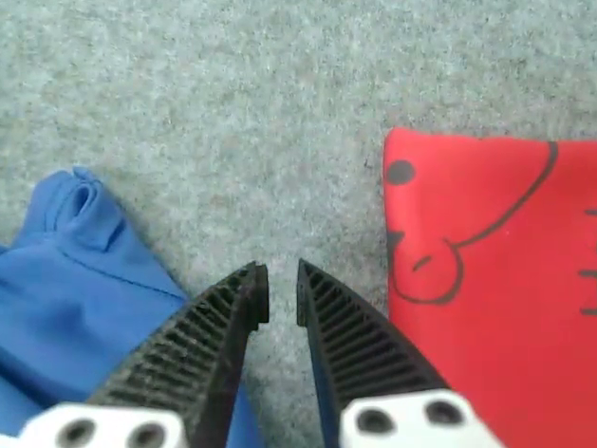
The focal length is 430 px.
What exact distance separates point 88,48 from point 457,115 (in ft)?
0.495

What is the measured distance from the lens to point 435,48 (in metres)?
0.177

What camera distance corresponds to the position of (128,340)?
0.476 feet

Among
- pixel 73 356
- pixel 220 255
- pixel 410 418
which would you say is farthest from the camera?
pixel 220 255

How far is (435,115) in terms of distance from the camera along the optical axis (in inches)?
6.81

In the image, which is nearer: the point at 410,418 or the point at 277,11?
the point at 410,418

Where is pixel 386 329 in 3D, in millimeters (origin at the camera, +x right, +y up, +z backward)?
(21, -25, -102)

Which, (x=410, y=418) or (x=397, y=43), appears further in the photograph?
(x=397, y=43)

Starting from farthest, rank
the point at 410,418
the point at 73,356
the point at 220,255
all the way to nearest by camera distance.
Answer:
the point at 220,255 → the point at 73,356 → the point at 410,418

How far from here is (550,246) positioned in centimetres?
15.2

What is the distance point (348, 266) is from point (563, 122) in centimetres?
10.5

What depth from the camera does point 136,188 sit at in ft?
0.546

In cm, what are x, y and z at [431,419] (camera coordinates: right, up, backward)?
(2.4, -3.5, -7.8)

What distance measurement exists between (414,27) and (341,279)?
10.8cm

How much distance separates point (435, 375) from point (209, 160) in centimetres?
11.6

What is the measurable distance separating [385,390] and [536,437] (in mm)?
86

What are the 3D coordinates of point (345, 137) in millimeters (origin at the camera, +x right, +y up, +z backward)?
(19, 35, -171)

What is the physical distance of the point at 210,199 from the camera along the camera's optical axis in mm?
167

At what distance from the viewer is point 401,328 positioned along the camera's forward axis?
0.146m

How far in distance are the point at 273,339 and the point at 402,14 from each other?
14.1 cm

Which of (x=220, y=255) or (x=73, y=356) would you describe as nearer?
(x=73, y=356)

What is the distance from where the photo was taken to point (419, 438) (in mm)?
72

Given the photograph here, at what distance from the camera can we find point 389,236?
0.154 meters
